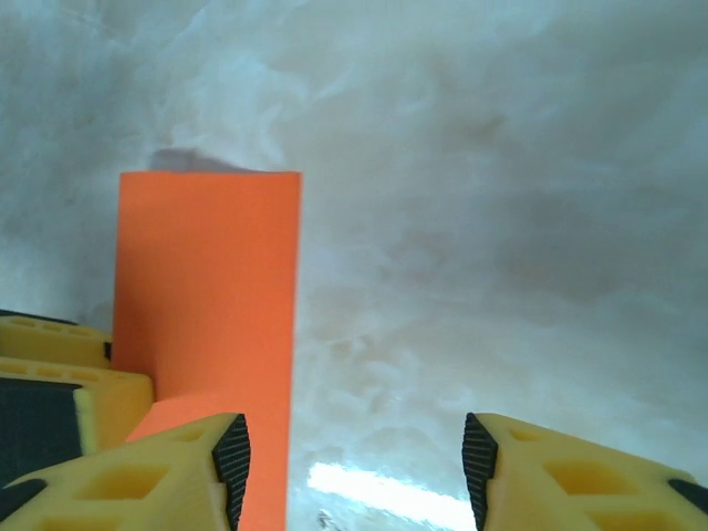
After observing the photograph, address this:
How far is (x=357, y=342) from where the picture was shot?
16.0 centimetres

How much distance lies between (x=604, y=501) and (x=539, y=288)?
0.079m

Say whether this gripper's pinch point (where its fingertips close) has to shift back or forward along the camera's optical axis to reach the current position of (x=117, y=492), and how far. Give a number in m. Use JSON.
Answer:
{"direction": "back", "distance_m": 0.021}

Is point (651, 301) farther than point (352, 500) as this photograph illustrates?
No

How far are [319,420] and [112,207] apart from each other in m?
0.161

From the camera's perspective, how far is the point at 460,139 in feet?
0.466

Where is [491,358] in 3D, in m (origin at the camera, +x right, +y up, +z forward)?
(0.043, -0.028, 0.137)

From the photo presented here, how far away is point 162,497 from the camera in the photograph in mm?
61

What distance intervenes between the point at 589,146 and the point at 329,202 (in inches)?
3.48

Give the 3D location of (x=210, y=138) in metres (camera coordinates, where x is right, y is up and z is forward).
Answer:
(-0.065, 0.060, 0.196)

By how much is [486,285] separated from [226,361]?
0.370 ft

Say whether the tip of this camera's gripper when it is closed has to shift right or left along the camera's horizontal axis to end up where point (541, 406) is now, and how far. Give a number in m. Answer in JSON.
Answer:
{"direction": "right", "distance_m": 0.056}

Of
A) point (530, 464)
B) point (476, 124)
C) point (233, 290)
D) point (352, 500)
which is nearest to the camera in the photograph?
point (530, 464)

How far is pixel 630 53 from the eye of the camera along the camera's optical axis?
11.9 cm

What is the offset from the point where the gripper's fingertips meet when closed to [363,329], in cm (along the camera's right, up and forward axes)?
(0.3, 1.4, 6.5)

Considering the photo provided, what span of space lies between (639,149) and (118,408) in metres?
0.197

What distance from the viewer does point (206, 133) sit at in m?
0.198

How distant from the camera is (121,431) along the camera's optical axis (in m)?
0.168

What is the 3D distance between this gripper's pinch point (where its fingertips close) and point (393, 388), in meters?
0.061

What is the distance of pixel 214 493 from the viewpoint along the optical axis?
80 millimetres

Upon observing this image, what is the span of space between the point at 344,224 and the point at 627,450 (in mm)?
113

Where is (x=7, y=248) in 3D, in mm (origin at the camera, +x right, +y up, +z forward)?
(-231, 15, 286)

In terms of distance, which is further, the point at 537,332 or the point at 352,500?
the point at 352,500

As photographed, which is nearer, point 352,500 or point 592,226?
point 592,226

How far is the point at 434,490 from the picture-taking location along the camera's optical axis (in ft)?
0.476

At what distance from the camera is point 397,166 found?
15.3cm

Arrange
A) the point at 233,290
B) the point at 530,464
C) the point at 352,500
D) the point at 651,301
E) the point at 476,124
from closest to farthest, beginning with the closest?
1. the point at 530,464
2. the point at 651,301
3. the point at 476,124
4. the point at 352,500
5. the point at 233,290
